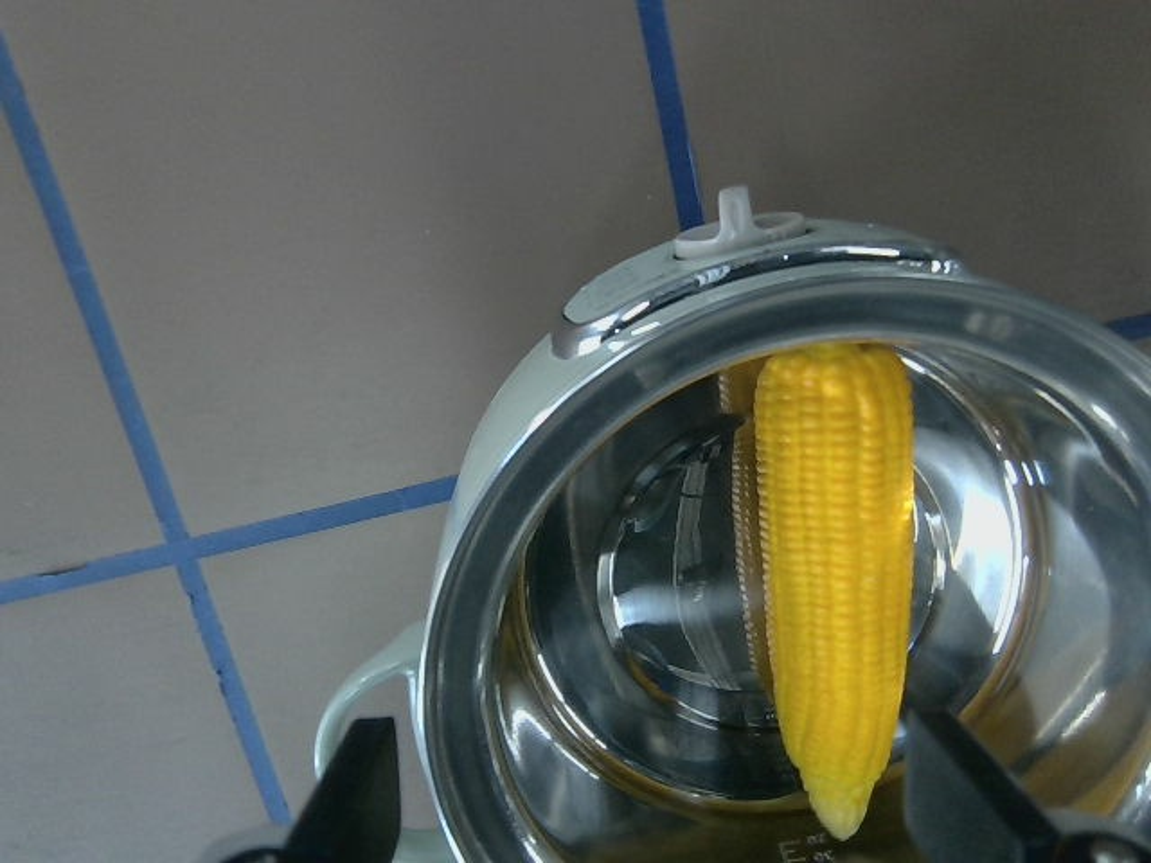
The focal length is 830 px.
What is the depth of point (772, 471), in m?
0.26
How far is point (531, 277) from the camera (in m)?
0.32
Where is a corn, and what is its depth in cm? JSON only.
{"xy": [838, 576], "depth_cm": 25.7}
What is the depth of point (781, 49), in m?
0.31
